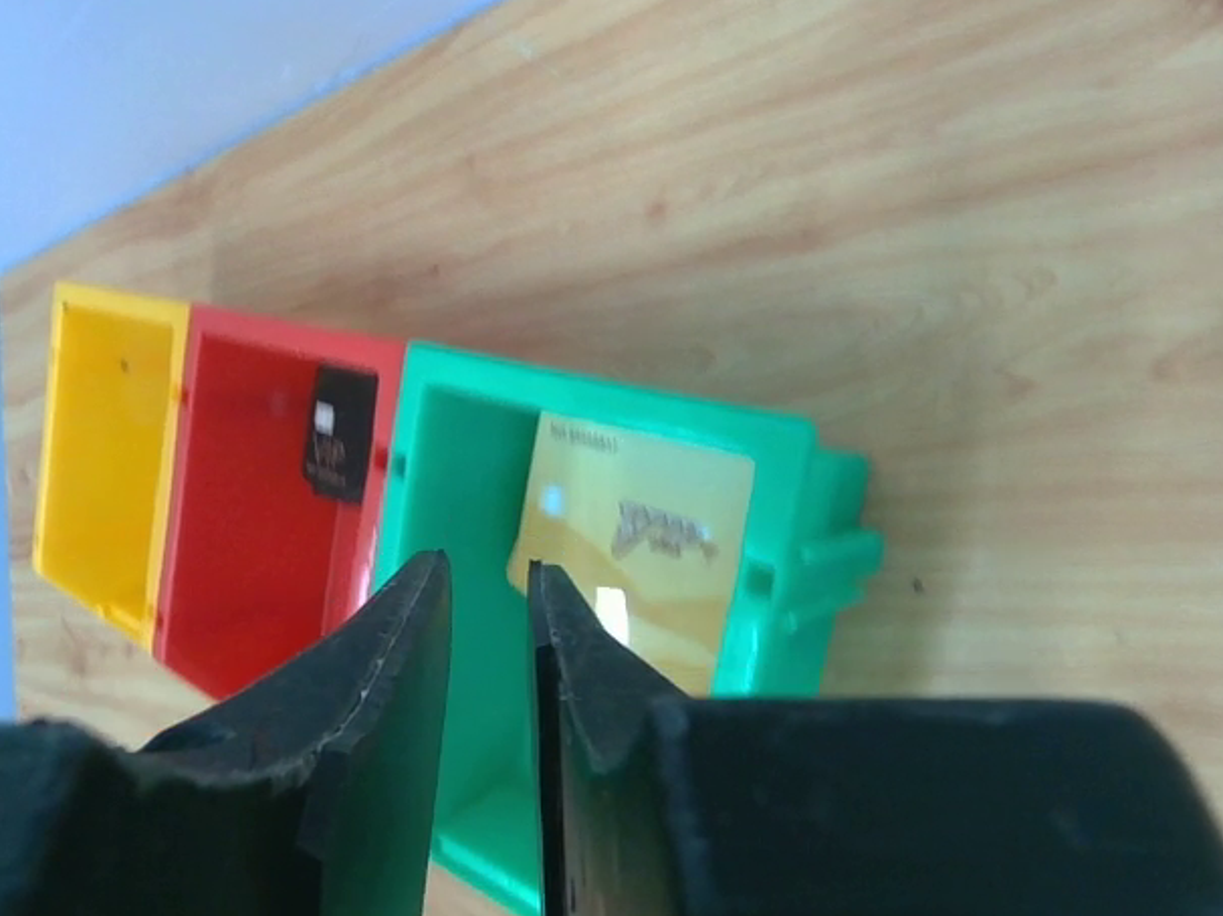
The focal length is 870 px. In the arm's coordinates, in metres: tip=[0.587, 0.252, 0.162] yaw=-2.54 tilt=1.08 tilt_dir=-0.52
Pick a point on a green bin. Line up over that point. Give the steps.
Green bin: pixel (816, 563)
Going straight down, the gripper lands at: (806, 544)
Error right in the image ≈ 0.029 m
Error up in the image ≈ -0.002 m
Image right, in the arm's axes = (cos(yaw), sin(yaw)) = (cos(-2.54), sin(-2.54)) = (-0.824, -0.566)
Image up, in the arm's axes = (-sin(yaw), cos(yaw)) = (0.566, -0.824)
Move = error right * image right + error up * image up = 0.029 * (-0.824, -0.566) + (-0.002) * (0.566, -0.824) = (-0.025, -0.015) m
Target = tip + move = (0.587, 0.252) + (-0.025, -0.015) = (0.562, 0.237) m
Distance to move = sqrt((-0.025)^2 + (-0.015)^2) = 0.029 m
Already lined up (within 0.02 m)? 0.029 >= 0.02, so no
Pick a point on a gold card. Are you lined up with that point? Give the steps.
Gold card: pixel (638, 495)
Going straight down, the gripper lands at: (806, 544)
Error right in the image ≈ -0.035 m
Error up in the image ≈ 0.014 m
Image right, in the arm's axes = (cos(yaw), sin(yaw)) = (cos(-2.54), sin(-2.54)) = (-0.824, -0.566)
Image up, in the arm's axes = (-sin(yaw), cos(yaw)) = (0.566, -0.824)
Move = error right * image right + error up * image up = -0.035 * (-0.824, -0.566) + 0.014 * (0.566, -0.824) = (0.037, 0.008) m
Target = tip + move = (0.587, 0.252) + (0.037, 0.008) = (0.624, 0.260) m
Distance to move = sqrt(0.037^2 + 0.008^2) = 0.038 m
Lined up (within 0.02 m)? 0.038 >= 0.02, so no
